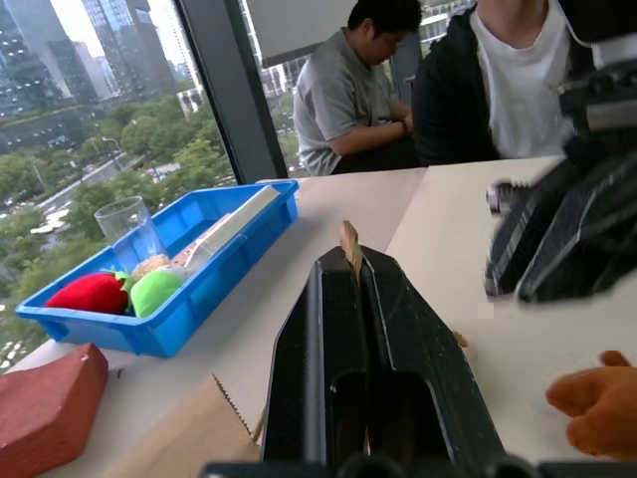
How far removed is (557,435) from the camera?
0.233 m

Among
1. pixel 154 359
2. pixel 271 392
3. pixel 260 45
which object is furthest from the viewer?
pixel 260 45

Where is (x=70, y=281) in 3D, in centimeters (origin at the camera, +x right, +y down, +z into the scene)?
(-31.7, 5.2, 50.7)

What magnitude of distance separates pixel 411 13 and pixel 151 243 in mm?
1058

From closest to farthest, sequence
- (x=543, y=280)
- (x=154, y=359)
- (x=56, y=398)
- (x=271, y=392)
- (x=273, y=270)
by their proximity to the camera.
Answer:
(x=271, y=392)
(x=543, y=280)
(x=56, y=398)
(x=154, y=359)
(x=273, y=270)

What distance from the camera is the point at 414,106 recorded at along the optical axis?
35.49 inches

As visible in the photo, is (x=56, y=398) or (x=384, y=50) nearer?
(x=56, y=398)

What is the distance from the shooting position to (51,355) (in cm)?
44.0

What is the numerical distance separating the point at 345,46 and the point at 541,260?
1234 mm

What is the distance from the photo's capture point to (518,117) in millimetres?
832

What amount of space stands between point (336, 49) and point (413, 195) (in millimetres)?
773

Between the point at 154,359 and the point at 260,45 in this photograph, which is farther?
the point at 260,45

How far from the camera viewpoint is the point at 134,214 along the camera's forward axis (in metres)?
0.495

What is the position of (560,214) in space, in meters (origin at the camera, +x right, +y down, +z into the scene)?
(0.079, -0.009, 0.121)

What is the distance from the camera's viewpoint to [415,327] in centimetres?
6.5

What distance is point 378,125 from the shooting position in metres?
1.207

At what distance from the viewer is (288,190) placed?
23.35 inches

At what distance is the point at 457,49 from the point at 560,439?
2.721 ft

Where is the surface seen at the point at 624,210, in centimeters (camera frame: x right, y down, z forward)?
(9.2, -0.9, 11.2)

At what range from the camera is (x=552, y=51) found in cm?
79.0

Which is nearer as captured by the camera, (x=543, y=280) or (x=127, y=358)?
(x=543, y=280)

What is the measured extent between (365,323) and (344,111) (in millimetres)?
1180

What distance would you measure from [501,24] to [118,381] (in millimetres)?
932
